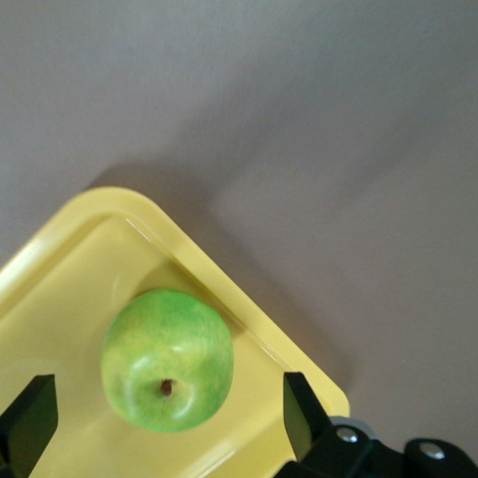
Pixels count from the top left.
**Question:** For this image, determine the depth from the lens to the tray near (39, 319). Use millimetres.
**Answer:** It's roughly 264 millimetres from the lens.

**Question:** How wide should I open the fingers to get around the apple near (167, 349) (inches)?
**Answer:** About 3.0 inches across.

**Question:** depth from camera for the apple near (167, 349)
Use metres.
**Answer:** About 0.205 metres.

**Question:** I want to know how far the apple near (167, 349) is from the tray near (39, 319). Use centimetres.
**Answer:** Close to 11.0 centimetres.

